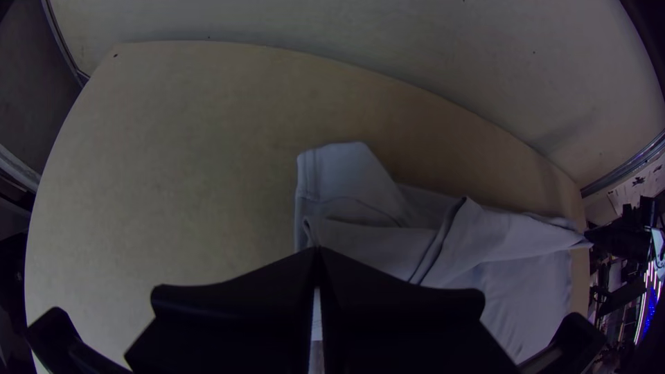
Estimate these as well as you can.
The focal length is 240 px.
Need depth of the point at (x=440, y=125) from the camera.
I'd estimate 282 mm.
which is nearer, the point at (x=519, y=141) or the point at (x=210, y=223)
The point at (x=210, y=223) is closer to the camera.
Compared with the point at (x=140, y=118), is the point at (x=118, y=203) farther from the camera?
no
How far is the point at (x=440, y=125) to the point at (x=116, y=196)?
Estimated: 374 mm.
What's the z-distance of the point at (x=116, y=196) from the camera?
Close to 154 mm.
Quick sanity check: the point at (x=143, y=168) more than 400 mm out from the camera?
no
